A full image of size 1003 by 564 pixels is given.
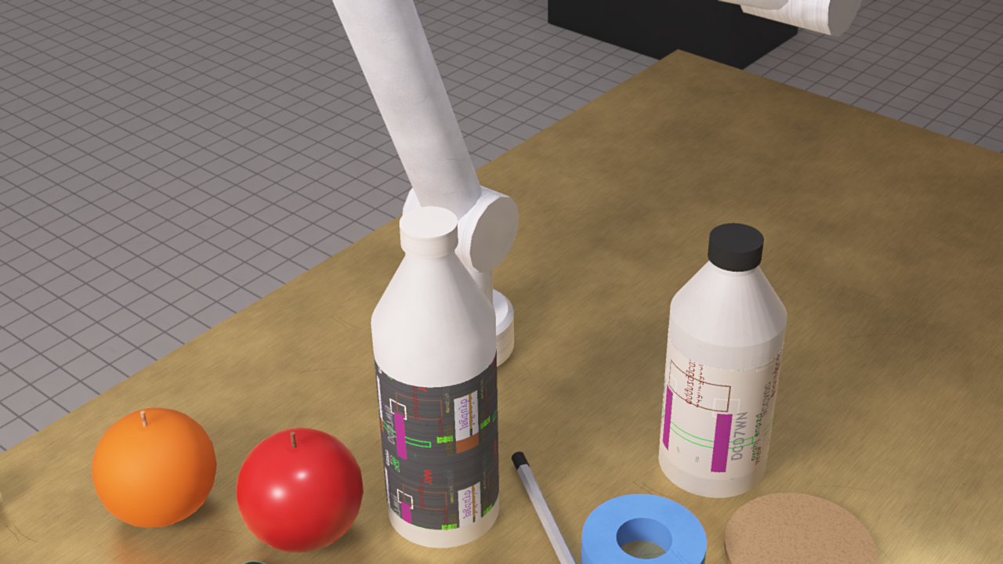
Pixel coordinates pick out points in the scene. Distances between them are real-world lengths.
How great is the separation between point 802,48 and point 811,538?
86.96 inches

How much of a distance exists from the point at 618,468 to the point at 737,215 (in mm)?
319

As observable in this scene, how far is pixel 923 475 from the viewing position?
804mm

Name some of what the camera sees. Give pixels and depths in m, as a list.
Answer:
- bottle (722, 370): 0.732 m

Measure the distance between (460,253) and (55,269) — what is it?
1502 mm

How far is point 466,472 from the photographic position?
729 mm

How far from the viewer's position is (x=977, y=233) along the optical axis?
3.367 feet

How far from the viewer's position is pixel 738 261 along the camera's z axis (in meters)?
0.711

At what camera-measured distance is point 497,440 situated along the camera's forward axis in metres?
0.747

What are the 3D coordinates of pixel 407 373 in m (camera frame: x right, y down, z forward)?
(-0.050, 0.048, 0.686)

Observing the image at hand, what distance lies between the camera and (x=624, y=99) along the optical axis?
48.09 inches

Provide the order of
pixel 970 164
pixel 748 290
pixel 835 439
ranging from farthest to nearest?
pixel 970 164
pixel 835 439
pixel 748 290

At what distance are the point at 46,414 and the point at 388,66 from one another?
51.65 inches

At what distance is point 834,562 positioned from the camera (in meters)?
0.740

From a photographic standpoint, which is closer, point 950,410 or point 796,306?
point 950,410

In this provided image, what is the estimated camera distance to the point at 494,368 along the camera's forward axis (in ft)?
2.334

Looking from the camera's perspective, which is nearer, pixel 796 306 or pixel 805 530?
pixel 805 530

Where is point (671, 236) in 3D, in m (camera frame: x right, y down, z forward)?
(0.135, -0.036, 1.028)
